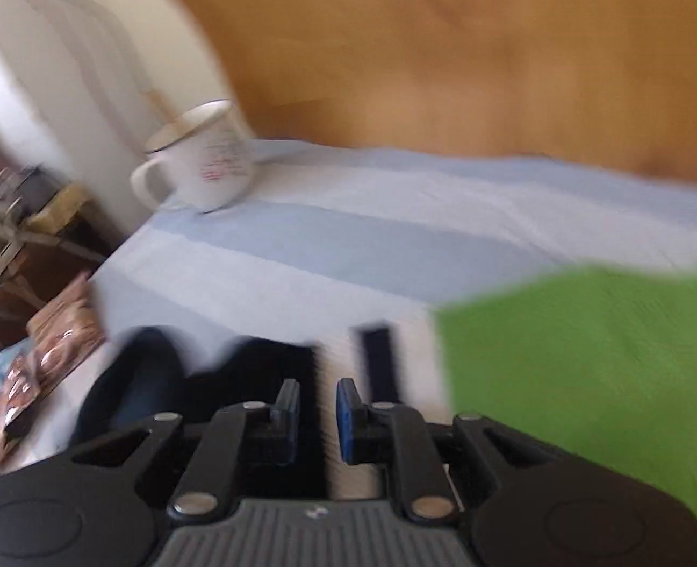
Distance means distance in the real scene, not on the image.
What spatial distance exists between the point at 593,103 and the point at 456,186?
0.466ft

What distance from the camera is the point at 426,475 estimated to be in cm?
6.5

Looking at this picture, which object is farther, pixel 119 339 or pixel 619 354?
pixel 119 339

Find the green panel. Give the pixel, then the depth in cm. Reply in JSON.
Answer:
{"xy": [603, 378], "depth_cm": 15.8}

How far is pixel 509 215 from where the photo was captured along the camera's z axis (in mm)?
289

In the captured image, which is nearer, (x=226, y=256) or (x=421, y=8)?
(x=421, y=8)

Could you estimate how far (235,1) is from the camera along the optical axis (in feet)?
1.106

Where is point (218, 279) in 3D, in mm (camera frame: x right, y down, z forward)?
(-113, -4, 337)

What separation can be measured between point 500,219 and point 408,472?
0.260m

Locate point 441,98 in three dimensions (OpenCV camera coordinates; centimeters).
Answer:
(8.0, -15.6, 30.7)

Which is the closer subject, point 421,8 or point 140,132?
point 421,8

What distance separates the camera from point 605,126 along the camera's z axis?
0.230 metres

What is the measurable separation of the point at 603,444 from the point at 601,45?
0.242m

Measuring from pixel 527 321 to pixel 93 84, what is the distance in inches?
24.33

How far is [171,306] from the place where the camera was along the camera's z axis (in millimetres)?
330

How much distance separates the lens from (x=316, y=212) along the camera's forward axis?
37.5 centimetres

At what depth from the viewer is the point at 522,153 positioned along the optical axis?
291mm

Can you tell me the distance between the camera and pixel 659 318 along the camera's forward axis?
166 millimetres
